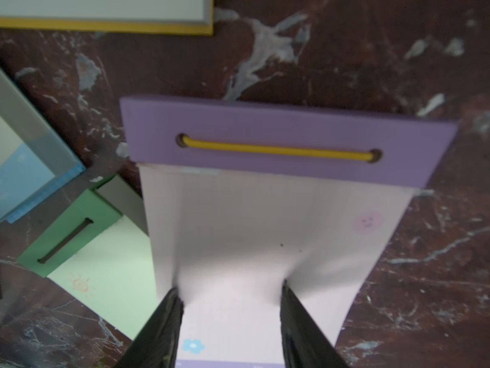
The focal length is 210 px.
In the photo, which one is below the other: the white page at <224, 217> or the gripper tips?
The gripper tips

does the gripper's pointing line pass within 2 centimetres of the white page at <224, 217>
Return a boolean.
False

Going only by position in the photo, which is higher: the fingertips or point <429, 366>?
The fingertips

